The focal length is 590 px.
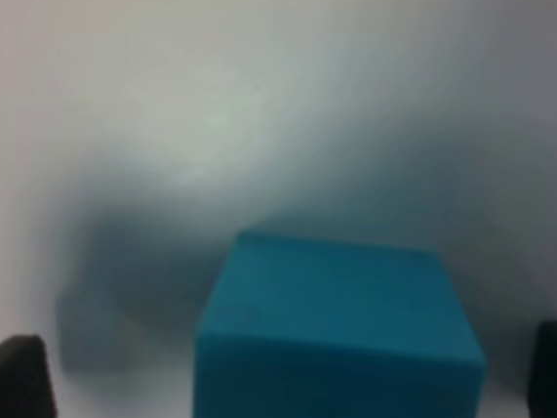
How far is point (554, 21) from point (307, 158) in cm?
5.2

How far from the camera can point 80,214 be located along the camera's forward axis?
5.10 inches

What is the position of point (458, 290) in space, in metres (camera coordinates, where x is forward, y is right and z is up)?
(0.128, 0.038, -0.017)

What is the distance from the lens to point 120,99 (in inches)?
4.80

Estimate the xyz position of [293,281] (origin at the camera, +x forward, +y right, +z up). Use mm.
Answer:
(107, 3, -13)

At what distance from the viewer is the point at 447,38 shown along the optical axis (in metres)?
0.11

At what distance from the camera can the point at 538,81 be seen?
11.5 cm

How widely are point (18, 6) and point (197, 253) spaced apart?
62 millimetres

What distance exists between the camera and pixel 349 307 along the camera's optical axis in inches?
3.89

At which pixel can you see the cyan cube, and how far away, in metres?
(334, 322), 0.094 metres

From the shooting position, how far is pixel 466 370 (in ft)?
0.29

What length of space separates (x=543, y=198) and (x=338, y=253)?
0.138 feet

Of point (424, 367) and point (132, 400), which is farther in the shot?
point (132, 400)

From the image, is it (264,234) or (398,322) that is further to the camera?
(264,234)

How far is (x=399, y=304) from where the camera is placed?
0.332 ft

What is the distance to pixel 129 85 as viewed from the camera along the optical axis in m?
0.12

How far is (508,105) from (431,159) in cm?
1.7
